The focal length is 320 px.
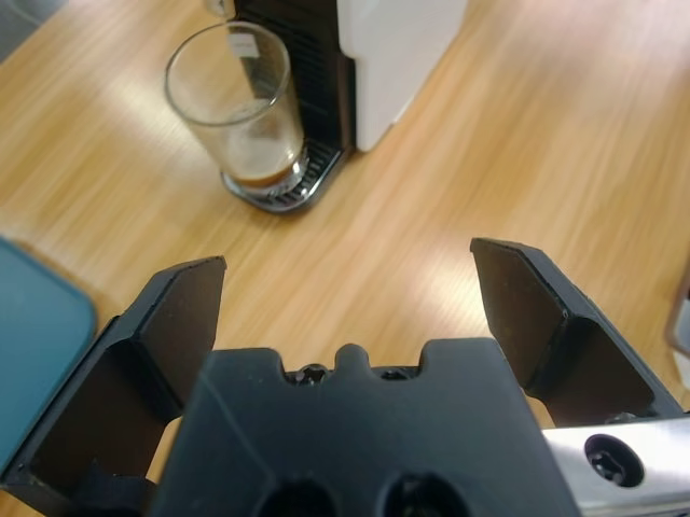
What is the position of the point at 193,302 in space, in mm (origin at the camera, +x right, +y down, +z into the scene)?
(-49, 7, 98)

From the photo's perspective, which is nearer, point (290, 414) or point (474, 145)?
point (290, 414)

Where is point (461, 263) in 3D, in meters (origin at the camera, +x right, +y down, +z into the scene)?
(0.087, -0.013, 0.253)

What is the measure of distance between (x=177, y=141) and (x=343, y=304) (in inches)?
8.37

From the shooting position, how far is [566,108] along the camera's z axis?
287mm

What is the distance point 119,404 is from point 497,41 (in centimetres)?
40.2

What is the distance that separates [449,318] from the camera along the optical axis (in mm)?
242

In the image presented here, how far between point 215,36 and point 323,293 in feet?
0.576

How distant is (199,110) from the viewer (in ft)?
0.676

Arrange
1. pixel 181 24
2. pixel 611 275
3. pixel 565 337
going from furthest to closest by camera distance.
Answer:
pixel 181 24 > pixel 611 275 > pixel 565 337

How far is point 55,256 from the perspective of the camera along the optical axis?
263mm

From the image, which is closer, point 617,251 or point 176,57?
point 176,57

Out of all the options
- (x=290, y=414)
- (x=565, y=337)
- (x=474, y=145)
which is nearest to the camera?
(x=290, y=414)

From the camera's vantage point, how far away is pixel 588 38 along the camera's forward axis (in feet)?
1.011

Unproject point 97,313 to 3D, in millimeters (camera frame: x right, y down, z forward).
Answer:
(-199, 27, 249)

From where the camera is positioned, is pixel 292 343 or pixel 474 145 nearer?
pixel 292 343

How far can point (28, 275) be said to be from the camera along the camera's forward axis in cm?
25.7

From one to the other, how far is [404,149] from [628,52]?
25.2 centimetres

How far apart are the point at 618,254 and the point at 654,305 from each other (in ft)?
0.150

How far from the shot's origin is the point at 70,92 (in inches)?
12.10

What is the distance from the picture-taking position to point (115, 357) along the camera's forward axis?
72 mm

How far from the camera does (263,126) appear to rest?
0.586ft

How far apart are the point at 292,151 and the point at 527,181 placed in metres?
0.196
